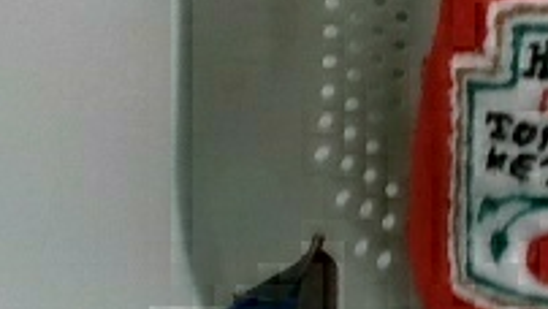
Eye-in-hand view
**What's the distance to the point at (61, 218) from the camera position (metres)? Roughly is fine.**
Somewhere near 0.23 m.

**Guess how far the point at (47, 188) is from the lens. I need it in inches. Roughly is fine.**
9 in from the camera.

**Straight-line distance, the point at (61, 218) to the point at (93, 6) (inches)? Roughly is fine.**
Estimated: 2 in.

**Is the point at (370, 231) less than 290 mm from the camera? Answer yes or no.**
Yes

